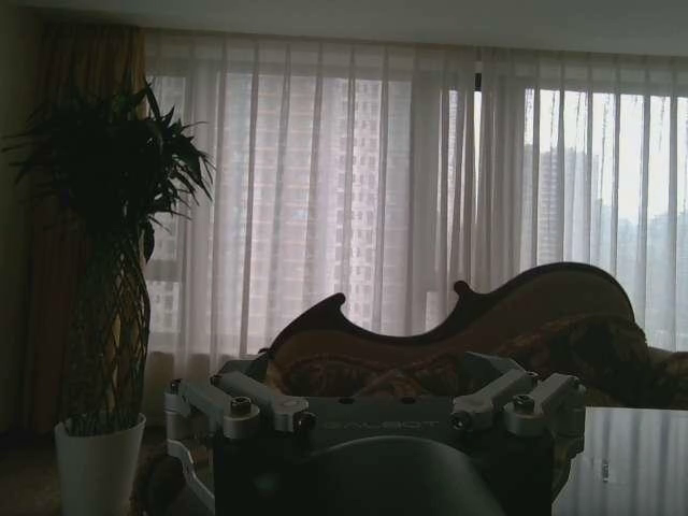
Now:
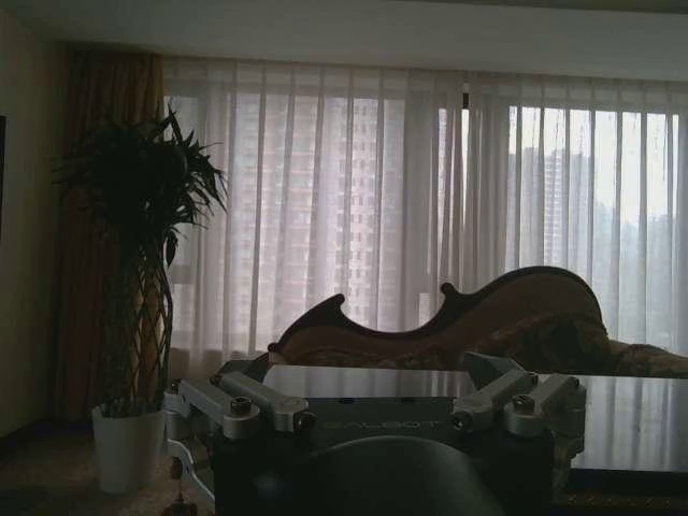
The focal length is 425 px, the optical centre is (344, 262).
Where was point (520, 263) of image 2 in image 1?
[538, 260]
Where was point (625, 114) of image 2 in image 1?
[653, 97]
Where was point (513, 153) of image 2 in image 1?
[530, 139]
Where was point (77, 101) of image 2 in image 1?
[49, 79]
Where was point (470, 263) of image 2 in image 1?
[483, 260]
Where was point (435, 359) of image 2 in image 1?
[449, 368]
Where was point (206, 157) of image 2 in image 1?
[189, 138]
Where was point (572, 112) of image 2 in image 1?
[595, 95]
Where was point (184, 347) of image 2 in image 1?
[169, 351]
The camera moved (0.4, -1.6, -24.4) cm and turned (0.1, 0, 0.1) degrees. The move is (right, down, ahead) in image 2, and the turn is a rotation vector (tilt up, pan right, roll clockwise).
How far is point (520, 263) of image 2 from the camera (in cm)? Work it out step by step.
In image 1: (538, 260)
Lens distortion: small
With the camera's turn undone = (538, 260) rotated by (-0.1, 0, -0.1) degrees = (538, 260)
Disparity in x = 538 - 520 = 18 px
Pixels from centre = 538 - 344 = 194 px
Depth = (focal length * move right - pixels from centre * move ahead) / disparity = (425 * 0.4 - 194 * (-24.4)) / 18 = (170 - (-4733.6)) / 18 = 4903.6 / 18 = 272.4 cm
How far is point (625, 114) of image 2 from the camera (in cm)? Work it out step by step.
In image 1: (653, 97)
Lens distortion: small
With the camera's turn undone = (653, 97) rotated by (-0.1, 0, -0.1) degrees = (653, 97)
Disparity in x = 653 - 625 = 28 px
Pixels from centre = 653 - 344 = 309 px
Depth = (focal length * move right - pixels from centre * move ahead) / disparity = (425 * 0.4 - 309 * (-24.4)) / 28 = (170 - (-7539.6)) / 28 = 7709.6 / 28 = 275.3 cm
